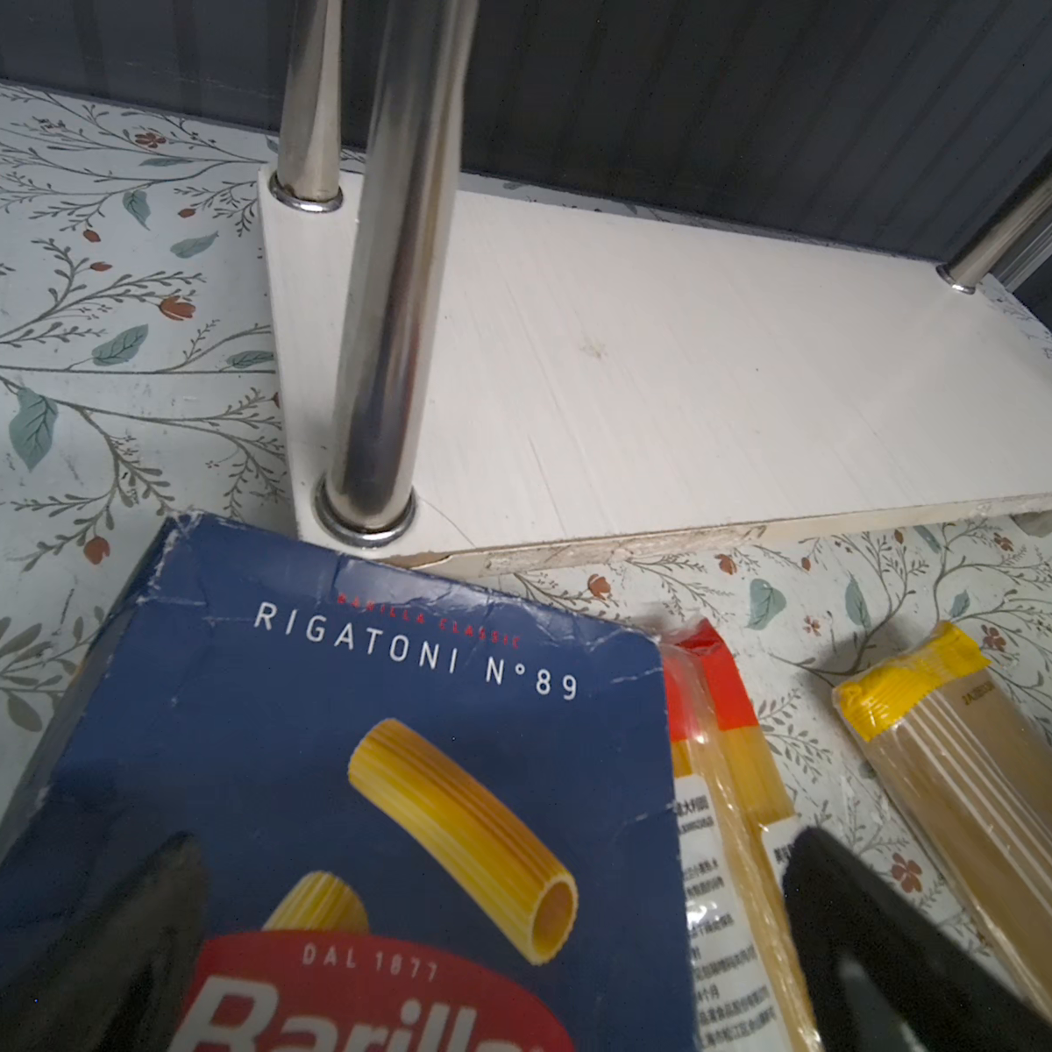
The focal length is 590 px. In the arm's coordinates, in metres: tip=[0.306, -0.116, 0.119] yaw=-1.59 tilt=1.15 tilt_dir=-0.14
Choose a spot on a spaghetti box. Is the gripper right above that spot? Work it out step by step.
Spaghetti box: pixel (340, 827)
Going straight down, the gripper lands at: (440, 909)
Offset right in the image ≈ -0.023 m
Offset up in the image ≈ 0.015 m
Image right, in the arm's axes = (cos(yaw), sin(yaw)) = (cos(-1.59), sin(-1.59)) = (-0.019, -1.000)
Image up, in the arm's axes = (-sin(yaw), cos(yaw)) = (1.000, -0.019)
Move = offset right · image right + offset up · image up = -0.023 · (-0.019, -1.000) + 0.015 · (1.000, -0.019) = (0.015, 0.023) m
Target = tip + move = (0.306, -0.116) + (0.015, 0.023) = (0.321, -0.093) m
Length of the move = √(0.015² + 0.023²) = 0.027 m
Lined up (within 0.02 m)? 0.027 ≥ 0.02, so no
